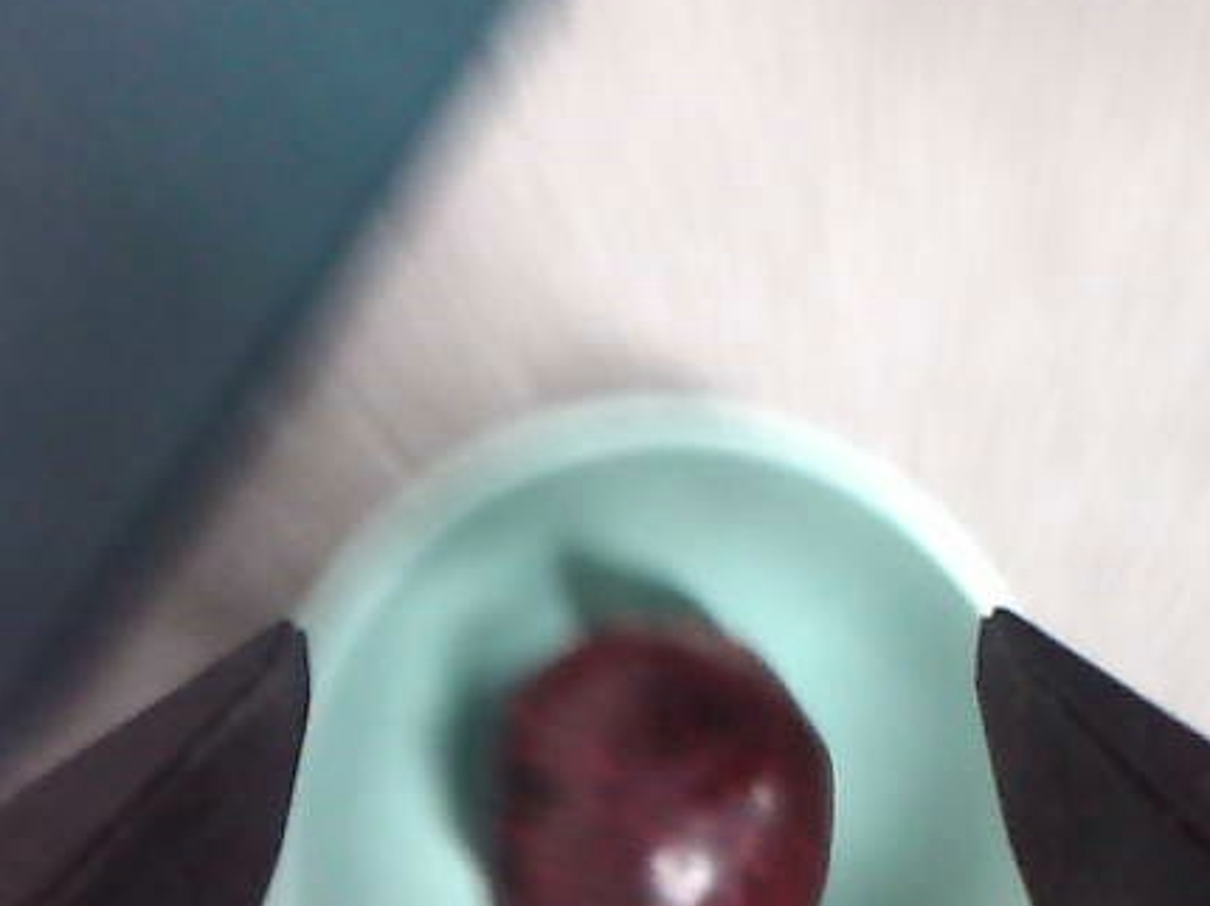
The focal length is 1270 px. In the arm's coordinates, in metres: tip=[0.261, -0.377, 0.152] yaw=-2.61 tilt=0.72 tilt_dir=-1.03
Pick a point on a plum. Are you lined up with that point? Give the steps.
Plum: at (662, 817)
Where the gripper would land if lowered vertically: (662, 715)
Error right in the picture ≈ 0.000 m
Error up in the picture ≈ -0.014 m
Picture right, in the arm's axes = (cos(yaw), sin(yaw)) = (cos(-2.61), sin(-2.61)) = (-0.862, -0.507)
Picture up, in the arm's axes = (-sin(yaw), cos(yaw)) = (0.507, -0.862)
Move = error right * picture right + error up * picture up = 0.000 * (-0.862, -0.507) + (-0.014) * (0.507, -0.862) = (-0.007, 0.012) m
Goal = tip + move = (0.261, -0.377) + (-0.007, 0.012) = (0.254, -0.365) m
Distance to move = sqrt((-0.007)^2 + 0.012^2) = 0.014 m
Lined up (within 0.02 m)? 0.014 < 0.02, so yes
